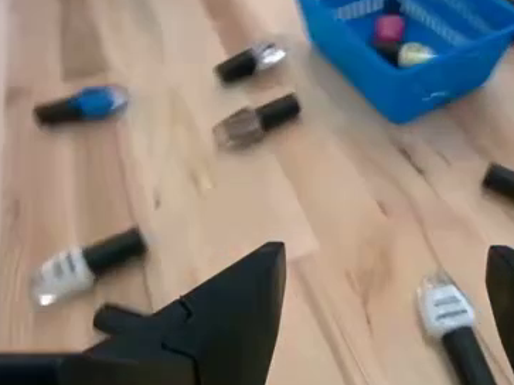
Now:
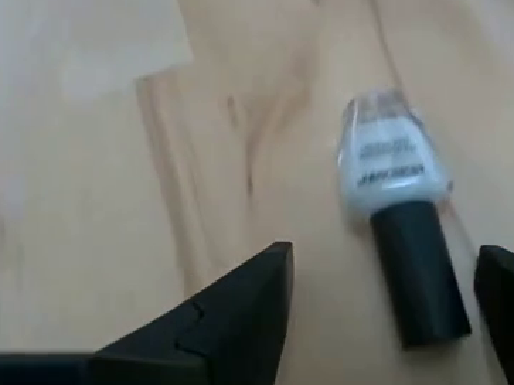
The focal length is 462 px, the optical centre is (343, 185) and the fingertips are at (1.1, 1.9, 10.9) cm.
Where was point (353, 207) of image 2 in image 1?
[432, 332]
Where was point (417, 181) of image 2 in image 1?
[464, 317]
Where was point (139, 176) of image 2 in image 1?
[303, 319]
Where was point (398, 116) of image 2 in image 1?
[448, 284]
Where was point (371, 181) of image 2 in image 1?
[442, 318]
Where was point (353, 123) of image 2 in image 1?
[426, 288]
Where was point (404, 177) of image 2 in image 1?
[458, 315]
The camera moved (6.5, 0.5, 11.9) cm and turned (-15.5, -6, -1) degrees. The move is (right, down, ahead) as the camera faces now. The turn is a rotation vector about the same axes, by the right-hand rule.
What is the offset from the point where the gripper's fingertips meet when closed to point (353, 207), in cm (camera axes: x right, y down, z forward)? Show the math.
In image 1: (432, 332)
Lens distortion: small
Corrected for the turn = (432, 332) rotated by (15.5, 6, 1) degrees = (477, 206)
Shift in x = 477 - 353 = 124 px
Pixels from centre = 477 - 343 = 134 px
Depth = (focal length * move right - pixels from centre * move ahead) / shift = (462 * 6.5 - 134 * 11.9) / 124 = (3003 - 1594.6) / 124 = 1408.4 / 124 = 11.4 cm
Right of the camera = (x - centre x) * depth / focal length = (353 - 343) * 11.4 / 462 = 0.2 cm
Down from the camera = (y - centre y) * depth / focal length = (207 - 185) * 11.4 / 462 = 0.5 cm
Offset = (right, down, depth) - fingertips = (0.2, 0.5, 11.4) - (1.1, 1.9, 10.9) = (-0.9, -1.4, 0.5) cm
Would closing now pinch that exact spot? maybe
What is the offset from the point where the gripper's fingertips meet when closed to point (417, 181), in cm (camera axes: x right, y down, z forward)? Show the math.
In image 1: (464, 317)
Lens distortion: small
Corrected for the turn = (464, 317) rotated by (15.5, 6, 1) degrees = (510, 193)
Shift in x = 510 - 417 = 93 px
Pixels from centre = 510 - 343 = 167 px
Depth = (focal length * move right - pixels from centre * move ahead) / shift = (462 * 6.5 - 167 * 11.9) / 93 = (3003 - 1987.3) / 93 = 1015.7 / 93 = 10.9 cm
Right of the camera = (x - centre x) * depth / focal length = (417 - 343) * 10.9 / 462 = 1.7 cm
Down from the camera = (y - centre y) * depth / focal length = (181 - 185) * 10.9 / 462 = -0.1 cm
Offset = (right, down, depth) - fingertips = (1.7, -0.1, 10.9) - (1.1, 1.9, 10.9) = (0.6, -2.0, 0.0) cm
Would closing now pinch that exact spot? no
